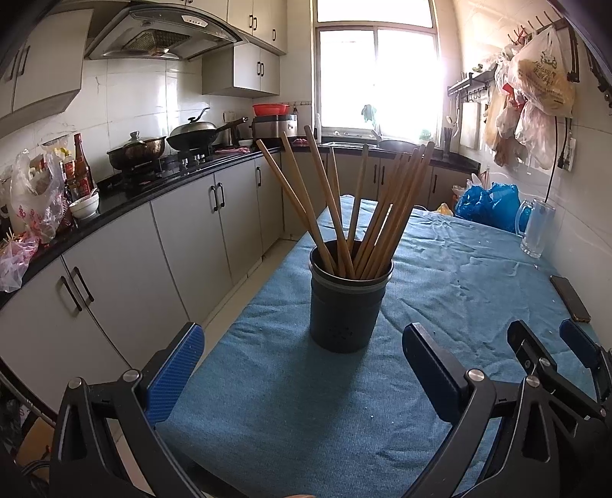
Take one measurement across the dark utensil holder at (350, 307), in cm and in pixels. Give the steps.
True size ≈ 6.9 cm
Opposite edges: (310, 297), (379, 309)
Apparent size = √((379 − 310)² + (309 − 297)²) = 70 px
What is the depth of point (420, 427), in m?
0.153
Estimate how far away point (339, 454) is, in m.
0.141
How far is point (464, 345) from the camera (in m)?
0.231
